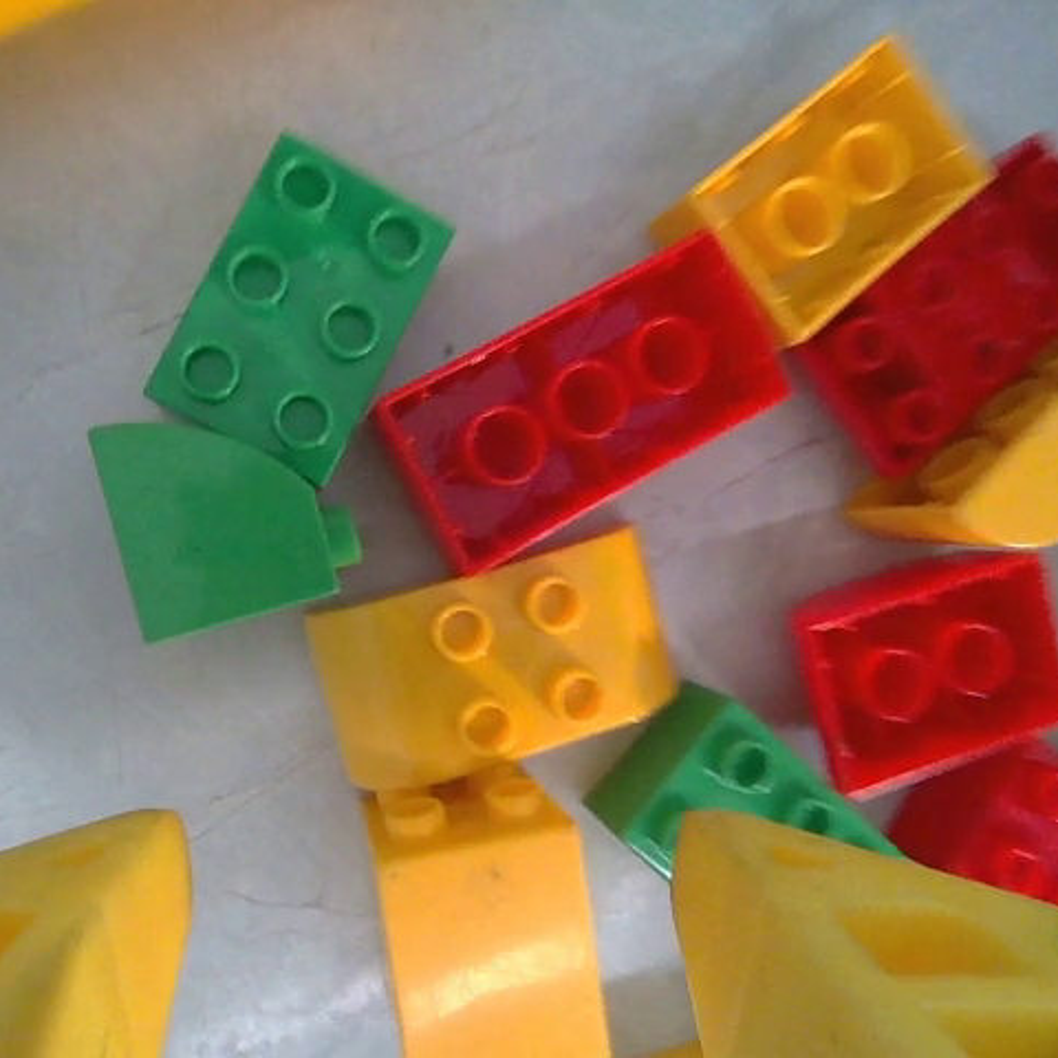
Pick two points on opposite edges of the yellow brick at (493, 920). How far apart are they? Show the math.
Actual size ≈ 3.2 cm
Opposite edges: (385, 937), (590, 906)
Apparent size = sqrt((590 - 385)^2 + (937 - 906)^2) = 207 px
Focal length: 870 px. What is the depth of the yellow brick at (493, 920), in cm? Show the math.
Distance = focal length * actual size / apparent size = 870 * 3.2 / 207 = 13.4 cm
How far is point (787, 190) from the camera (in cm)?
14.7
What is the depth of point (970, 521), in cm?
14.2
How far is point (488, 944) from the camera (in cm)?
13.1
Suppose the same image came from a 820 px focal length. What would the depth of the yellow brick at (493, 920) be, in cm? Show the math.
Distance = focal length * actual size / apparent size = 820 * 3.2 / 207 = 12.7 cm
